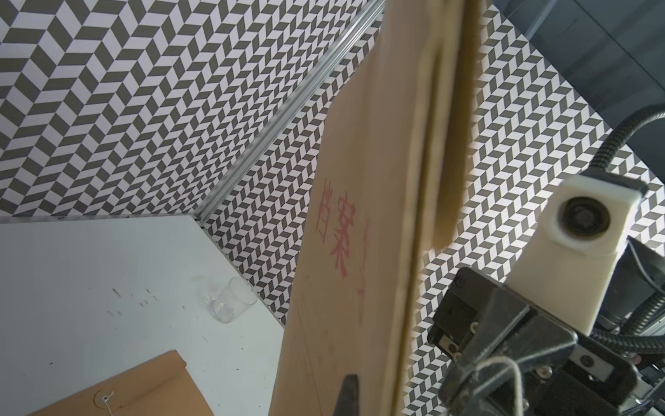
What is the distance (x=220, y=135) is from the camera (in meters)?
0.673

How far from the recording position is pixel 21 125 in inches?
15.36

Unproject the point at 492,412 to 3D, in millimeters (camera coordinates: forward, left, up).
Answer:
(136, -83, -99)

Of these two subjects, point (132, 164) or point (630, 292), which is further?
point (132, 164)

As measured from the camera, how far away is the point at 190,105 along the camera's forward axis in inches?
21.64

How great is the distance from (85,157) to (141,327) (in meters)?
0.283

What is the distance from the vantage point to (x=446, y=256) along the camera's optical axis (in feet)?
2.282

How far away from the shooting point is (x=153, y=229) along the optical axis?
65.6 cm

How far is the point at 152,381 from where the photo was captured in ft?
1.364

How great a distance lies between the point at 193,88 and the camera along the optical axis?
1.725ft

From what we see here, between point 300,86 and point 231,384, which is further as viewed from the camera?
point 300,86

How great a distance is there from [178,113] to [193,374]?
1.460ft

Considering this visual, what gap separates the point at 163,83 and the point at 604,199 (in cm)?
57.3

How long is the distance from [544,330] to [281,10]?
23.78 inches

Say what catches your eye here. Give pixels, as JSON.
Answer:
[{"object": "clear glass", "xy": [232, 301]}]

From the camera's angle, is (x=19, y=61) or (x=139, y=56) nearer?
(x=19, y=61)

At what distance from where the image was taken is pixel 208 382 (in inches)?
18.93

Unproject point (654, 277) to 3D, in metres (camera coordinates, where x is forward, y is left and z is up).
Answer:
(0.180, -0.222, -0.044)
